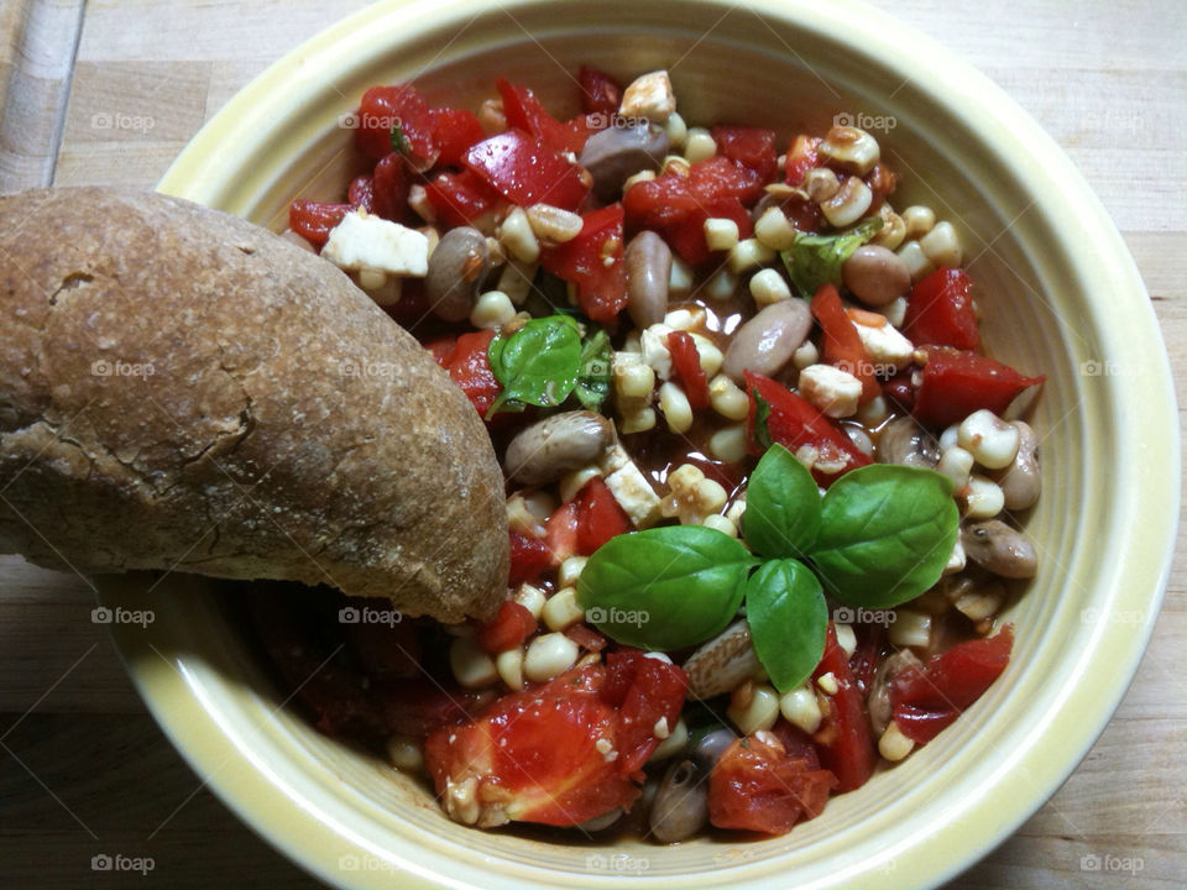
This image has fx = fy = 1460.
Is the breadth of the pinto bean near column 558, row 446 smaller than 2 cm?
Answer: Yes
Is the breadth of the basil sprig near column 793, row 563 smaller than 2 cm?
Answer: No
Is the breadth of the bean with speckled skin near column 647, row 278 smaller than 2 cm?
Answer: Yes
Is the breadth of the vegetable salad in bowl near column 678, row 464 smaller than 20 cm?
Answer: Yes
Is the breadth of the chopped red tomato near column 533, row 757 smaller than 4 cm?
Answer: Yes
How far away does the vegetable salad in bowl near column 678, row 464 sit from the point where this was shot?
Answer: Roughly 10.3 in
